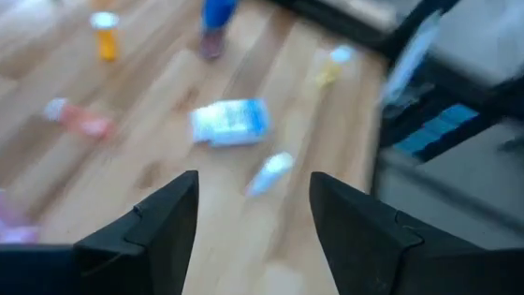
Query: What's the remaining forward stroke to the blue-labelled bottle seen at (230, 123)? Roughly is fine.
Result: Approximately 10in.
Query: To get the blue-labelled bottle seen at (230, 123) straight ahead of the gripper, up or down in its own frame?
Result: Down.
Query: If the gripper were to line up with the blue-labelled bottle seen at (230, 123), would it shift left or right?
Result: Left.
